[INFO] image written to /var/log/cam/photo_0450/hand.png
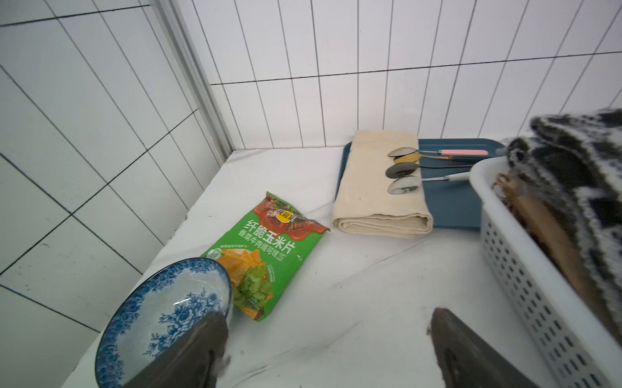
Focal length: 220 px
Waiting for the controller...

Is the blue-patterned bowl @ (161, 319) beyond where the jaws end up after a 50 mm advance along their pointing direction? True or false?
True.
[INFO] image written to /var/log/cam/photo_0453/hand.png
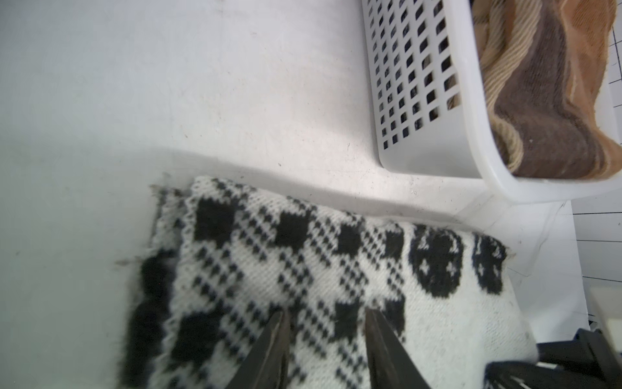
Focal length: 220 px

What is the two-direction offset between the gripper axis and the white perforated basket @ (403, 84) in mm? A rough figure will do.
Right: 63 mm and up: 82 mm.
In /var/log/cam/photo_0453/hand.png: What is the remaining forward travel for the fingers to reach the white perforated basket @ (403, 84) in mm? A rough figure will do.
110 mm.
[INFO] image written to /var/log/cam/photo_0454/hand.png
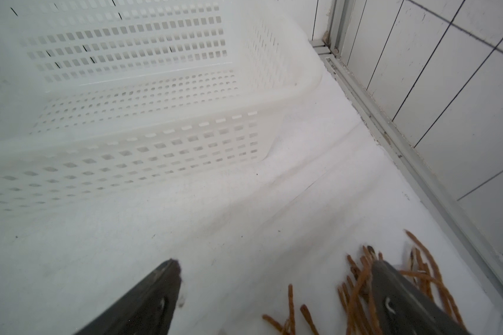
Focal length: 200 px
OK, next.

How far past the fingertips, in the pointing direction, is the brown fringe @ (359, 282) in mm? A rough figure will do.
32 mm.
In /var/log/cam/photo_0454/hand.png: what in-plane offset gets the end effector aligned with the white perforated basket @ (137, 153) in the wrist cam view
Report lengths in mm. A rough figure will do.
Left: 106 mm and up: 25 mm.
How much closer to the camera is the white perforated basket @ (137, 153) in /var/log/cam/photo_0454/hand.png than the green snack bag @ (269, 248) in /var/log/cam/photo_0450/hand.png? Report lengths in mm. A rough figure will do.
152 mm.
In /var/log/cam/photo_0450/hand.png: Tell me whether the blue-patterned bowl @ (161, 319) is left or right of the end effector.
Left.
